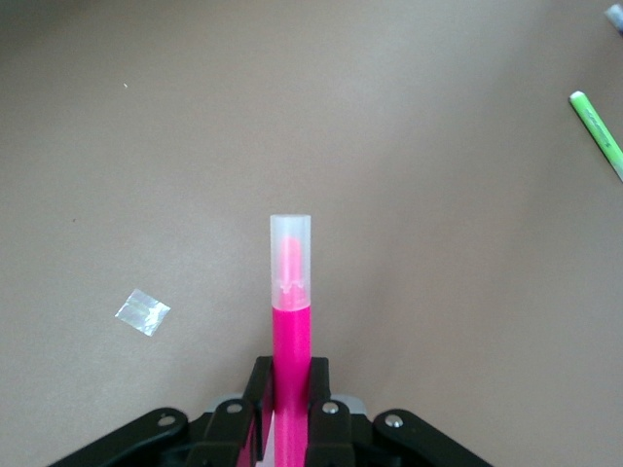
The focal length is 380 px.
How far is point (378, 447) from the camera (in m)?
0.106
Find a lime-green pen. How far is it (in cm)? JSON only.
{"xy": [578, 99], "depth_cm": 45.9}
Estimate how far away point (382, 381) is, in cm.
31.1
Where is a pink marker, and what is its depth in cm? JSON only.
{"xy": [290, 231], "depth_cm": 13.9}
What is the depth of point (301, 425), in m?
0.144
